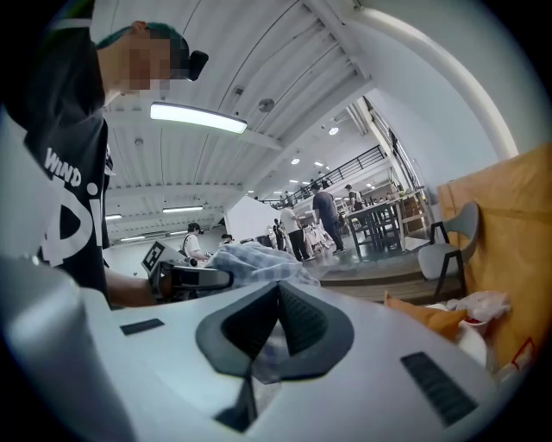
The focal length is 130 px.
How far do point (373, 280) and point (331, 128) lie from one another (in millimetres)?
6680

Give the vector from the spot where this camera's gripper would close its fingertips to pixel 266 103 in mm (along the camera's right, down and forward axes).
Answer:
(-113, -1396, 1127)

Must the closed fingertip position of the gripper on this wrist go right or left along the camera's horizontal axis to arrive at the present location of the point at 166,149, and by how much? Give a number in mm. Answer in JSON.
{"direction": "left", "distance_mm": 1872}

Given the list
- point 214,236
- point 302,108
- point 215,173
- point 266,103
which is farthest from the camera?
point 214,236

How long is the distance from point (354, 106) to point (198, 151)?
5864 mm

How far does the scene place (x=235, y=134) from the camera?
1891 millimetres

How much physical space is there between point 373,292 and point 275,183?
498.3cm

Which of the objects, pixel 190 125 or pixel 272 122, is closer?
pixel 190 125

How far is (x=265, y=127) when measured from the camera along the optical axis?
6.713 ft

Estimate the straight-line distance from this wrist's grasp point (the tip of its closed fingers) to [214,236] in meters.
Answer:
5.13

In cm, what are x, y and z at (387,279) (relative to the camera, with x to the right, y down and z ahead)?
(135.0, 74.8, 120.4)

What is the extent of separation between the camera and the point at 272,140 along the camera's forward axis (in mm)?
2311

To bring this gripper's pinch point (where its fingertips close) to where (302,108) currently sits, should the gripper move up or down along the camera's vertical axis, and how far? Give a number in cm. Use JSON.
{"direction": "up", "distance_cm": 189.8}

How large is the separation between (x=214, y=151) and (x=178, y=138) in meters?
0.71

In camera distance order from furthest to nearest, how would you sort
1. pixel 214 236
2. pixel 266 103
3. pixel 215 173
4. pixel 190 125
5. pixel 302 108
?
pixel 214 236 > pixel 215 173 > pixel 302 108 > pixel 190 125 > pixel 266 103

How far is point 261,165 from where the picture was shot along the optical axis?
300.8 cm

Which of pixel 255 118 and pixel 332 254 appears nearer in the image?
pixel 255 118

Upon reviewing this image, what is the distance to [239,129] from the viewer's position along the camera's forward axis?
1555mm

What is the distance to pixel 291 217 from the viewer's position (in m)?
3.40

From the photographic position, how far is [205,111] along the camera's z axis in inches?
45.20

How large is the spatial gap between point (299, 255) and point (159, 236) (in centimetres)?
528.6

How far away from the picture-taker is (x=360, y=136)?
18.736ft

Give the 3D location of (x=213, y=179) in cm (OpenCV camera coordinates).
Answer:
(-162.5, -99.6, 310.3)

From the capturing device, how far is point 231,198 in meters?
4.38

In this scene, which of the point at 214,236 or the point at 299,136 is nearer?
the point at 299,136

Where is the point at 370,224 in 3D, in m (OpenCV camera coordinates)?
(1.644, 0.127, 1.984)

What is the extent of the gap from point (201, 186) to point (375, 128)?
741.4 cm
